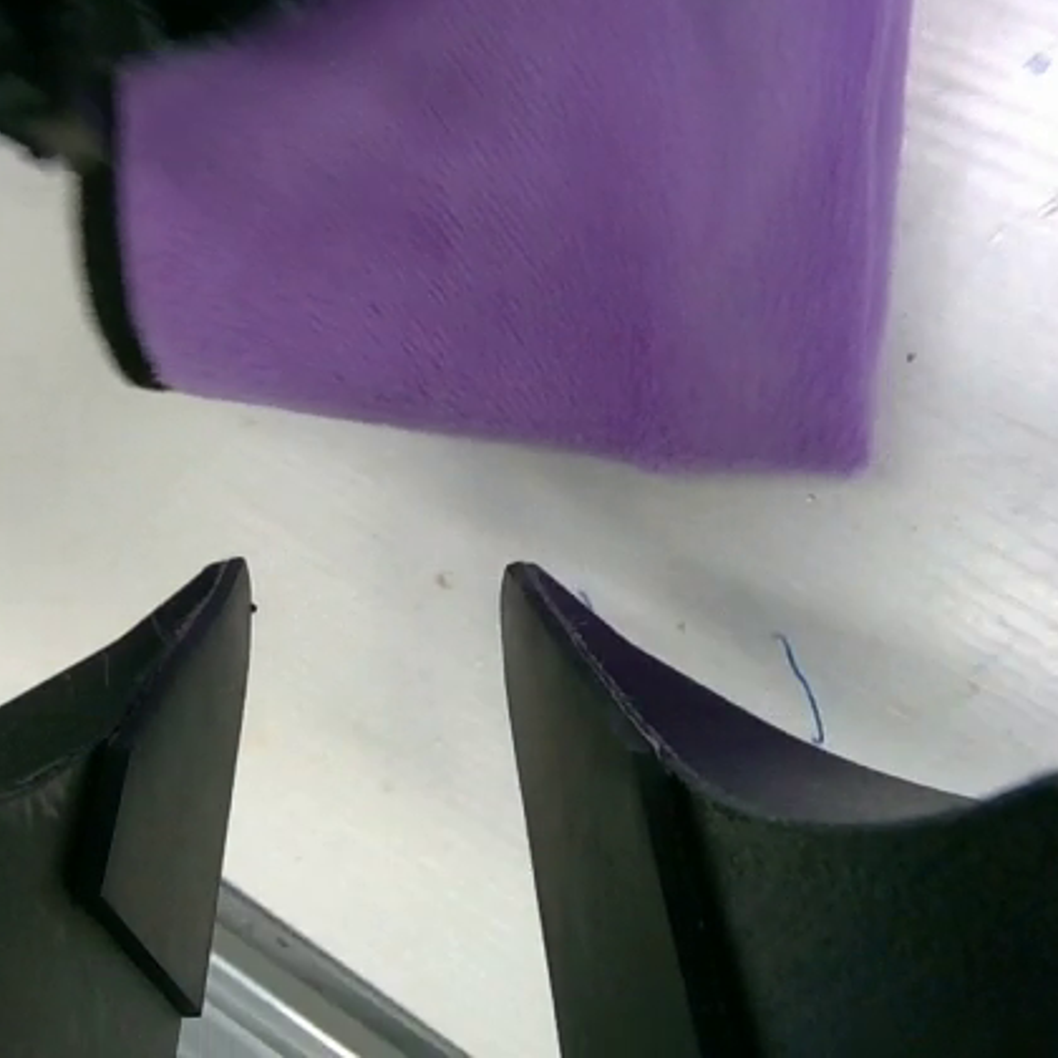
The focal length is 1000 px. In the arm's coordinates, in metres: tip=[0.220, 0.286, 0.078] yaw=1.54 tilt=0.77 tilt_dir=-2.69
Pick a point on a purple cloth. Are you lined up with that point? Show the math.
Purple cloth: pixel (550, 187)
Going straight down, the gripper lands at: (507, 494)
Offset right in the picture ≈ 0.011 m
Offset up in the picture ≈ 0.061 m
Picture right, in the arm's axes = (cos(yaw), sin(yaw)) = (cos(1.54), sin(1.54)) = (0.031, 1.000)
Picture up, in the arm's axes = (-sin(yaw), cos(yaw)) = (-1.000, 0.031)
Move = offset right × picture right + offset up × picture up = 0.011 × (0.031, 1.000) + 0.061 × (-1.000, 0.031) = (-0.061, 0.013) m
Target = tip + move = (0.220, 0.286) + (-0.061, 0.013) = (0.159, 0.299) m
Length of the move = √((-0.061)² + 0.013²) = 0.062 m
Lined up (within 0.02 m)? 0.062 ≥ 0.02, so no
